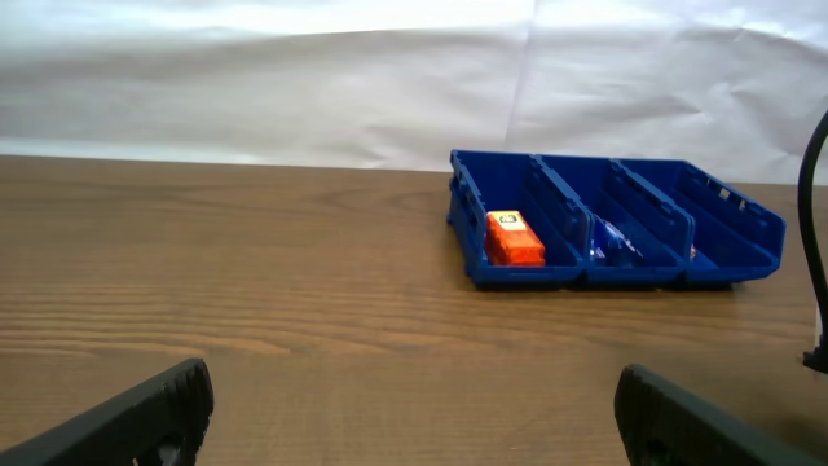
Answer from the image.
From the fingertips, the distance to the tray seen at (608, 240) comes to 395 mm.
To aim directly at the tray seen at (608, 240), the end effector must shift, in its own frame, down.
